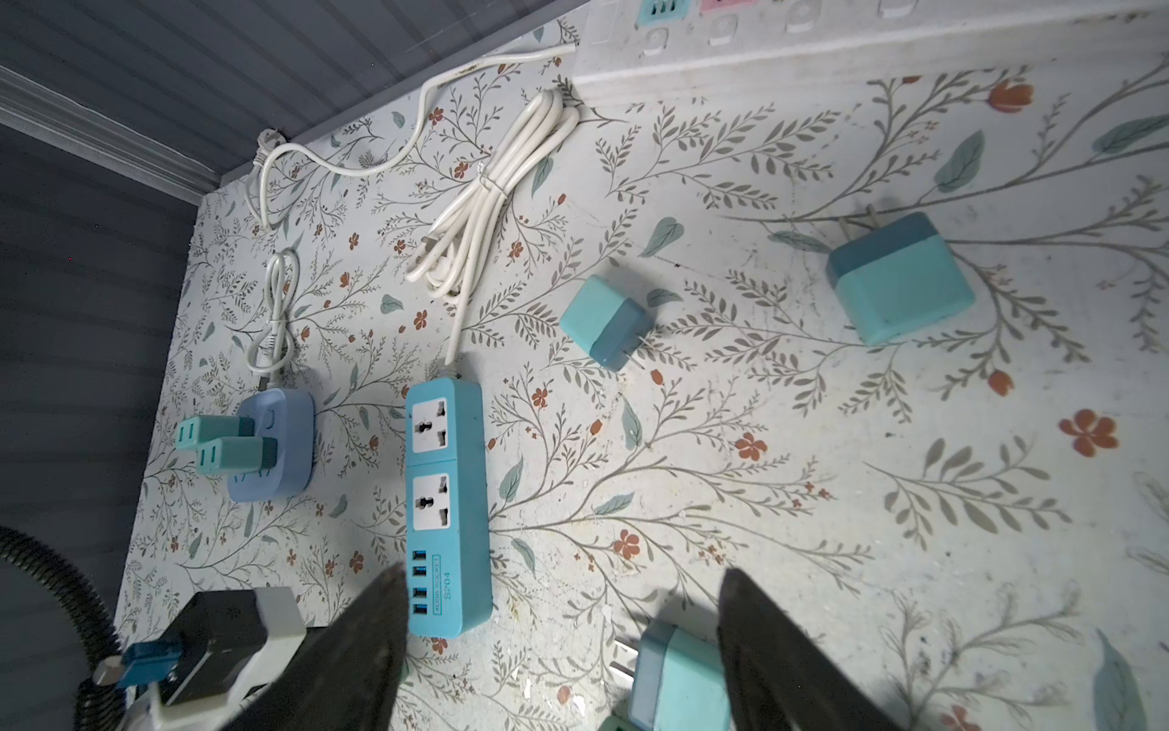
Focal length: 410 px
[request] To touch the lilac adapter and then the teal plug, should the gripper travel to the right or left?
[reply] right
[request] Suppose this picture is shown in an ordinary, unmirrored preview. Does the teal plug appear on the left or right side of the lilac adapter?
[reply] right
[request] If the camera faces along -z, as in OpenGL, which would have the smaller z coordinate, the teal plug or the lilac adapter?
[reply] the lilac adapter
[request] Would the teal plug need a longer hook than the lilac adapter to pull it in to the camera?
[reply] no
